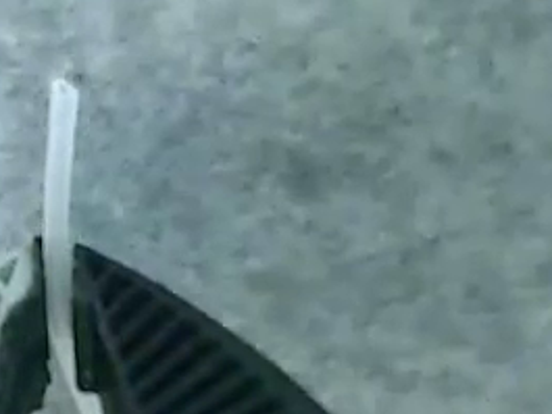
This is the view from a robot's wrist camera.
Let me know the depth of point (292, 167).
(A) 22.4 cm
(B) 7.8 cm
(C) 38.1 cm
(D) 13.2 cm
D
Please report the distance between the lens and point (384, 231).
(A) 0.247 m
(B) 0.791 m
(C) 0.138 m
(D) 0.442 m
C
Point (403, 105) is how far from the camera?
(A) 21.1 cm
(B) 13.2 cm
B
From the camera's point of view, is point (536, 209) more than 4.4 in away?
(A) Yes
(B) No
A
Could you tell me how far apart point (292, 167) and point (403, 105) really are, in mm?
17 mm
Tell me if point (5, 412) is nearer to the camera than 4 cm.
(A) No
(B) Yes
A
